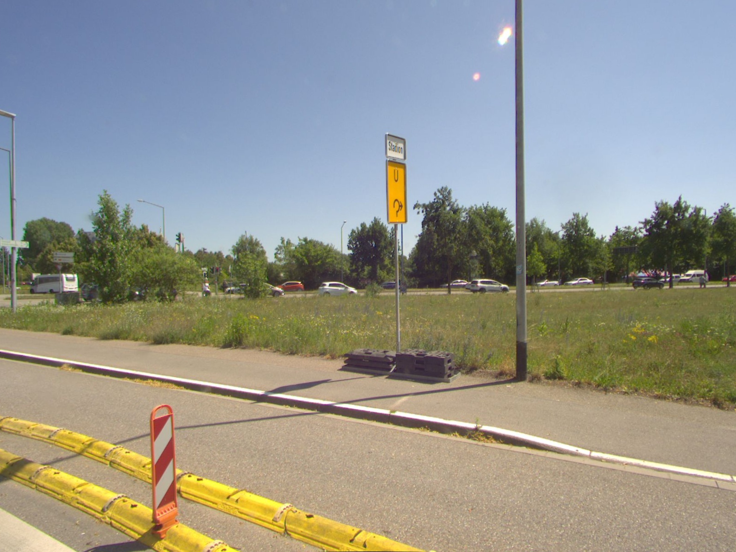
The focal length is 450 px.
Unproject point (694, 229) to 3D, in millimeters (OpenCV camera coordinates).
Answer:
(37184, -5084, 51324)

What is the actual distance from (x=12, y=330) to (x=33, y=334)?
1731 mm

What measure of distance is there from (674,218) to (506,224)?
24707 millimetres

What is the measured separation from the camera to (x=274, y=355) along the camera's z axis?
8.77m

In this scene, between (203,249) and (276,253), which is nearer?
(203,249)

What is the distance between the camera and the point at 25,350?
10.1m

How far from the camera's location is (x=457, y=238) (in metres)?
44.3

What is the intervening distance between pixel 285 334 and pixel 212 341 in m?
1.71

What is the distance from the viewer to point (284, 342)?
9.30m

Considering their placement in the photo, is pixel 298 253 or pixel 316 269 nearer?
pixel 298 253

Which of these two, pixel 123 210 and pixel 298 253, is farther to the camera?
pixel 298 253

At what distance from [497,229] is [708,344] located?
6665 centimetres

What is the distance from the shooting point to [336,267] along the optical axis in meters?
75.1

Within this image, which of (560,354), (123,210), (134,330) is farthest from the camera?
(123,210)

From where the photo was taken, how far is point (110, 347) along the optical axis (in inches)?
403

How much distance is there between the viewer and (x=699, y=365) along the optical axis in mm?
6542

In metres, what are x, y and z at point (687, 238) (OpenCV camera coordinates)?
(36.60, -4.13, 51.80)

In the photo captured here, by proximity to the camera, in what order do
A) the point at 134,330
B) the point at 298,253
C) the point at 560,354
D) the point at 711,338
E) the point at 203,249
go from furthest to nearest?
the point at 298,253
the point at 203,249
the point at 134,330
the point at 711,338
the point at 560,354

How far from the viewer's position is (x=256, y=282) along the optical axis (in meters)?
32.9

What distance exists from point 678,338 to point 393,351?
6.51m

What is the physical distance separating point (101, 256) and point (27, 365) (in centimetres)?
1741

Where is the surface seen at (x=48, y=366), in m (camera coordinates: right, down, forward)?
(-6.24, 1.69, 8.79)

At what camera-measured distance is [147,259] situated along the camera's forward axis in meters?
25.6
